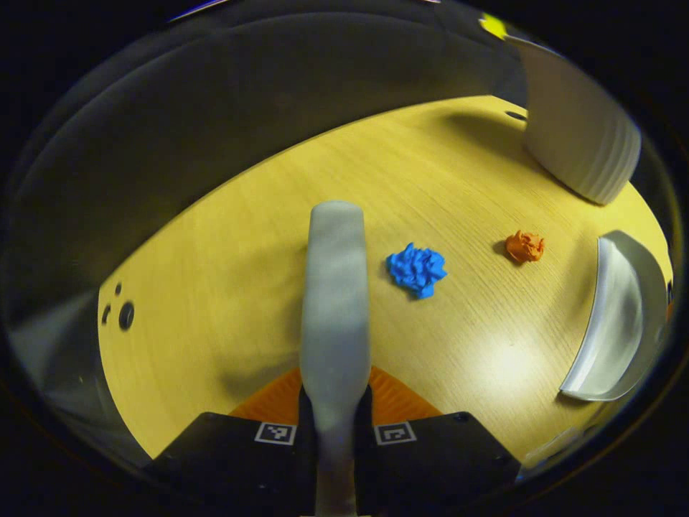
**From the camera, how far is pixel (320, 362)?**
0.102 m.

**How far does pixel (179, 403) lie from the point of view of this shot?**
0.140 m.

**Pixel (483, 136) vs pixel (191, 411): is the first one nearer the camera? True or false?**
False.

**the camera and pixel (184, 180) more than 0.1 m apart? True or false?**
True.

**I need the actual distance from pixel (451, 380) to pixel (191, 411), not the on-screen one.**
0.234 m.

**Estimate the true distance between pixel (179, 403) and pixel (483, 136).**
0.546 m.

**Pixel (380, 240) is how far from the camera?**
0.199 m.

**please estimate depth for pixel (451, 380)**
0.131 m.

